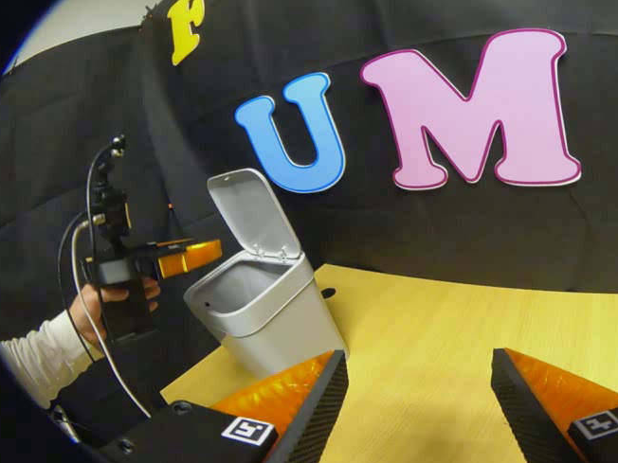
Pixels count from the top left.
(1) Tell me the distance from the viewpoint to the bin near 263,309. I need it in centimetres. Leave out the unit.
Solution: 46.6
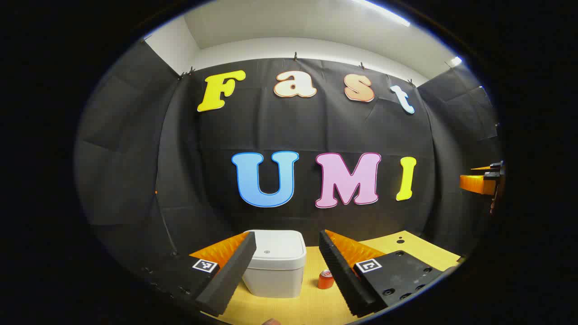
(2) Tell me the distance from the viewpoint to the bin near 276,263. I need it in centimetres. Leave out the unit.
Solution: 28.1
